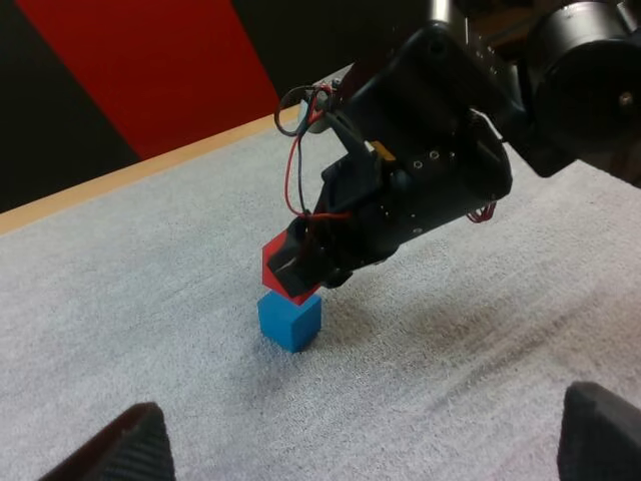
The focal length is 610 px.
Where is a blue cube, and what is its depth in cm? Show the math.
Location: (290, 325)
Opposite edges: (260, 319), (321, 325)
Span in pixels = √((321 - 260)² + (325 - 319)²) = 61 px
True span ≈ 5.4 cm
Distance from the camera = focal length × true span / span in pixels = 610 × 5.4 / 61 = 54.0 cm
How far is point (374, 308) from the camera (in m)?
0.565
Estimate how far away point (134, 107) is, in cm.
104.1
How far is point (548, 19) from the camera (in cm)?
31.1
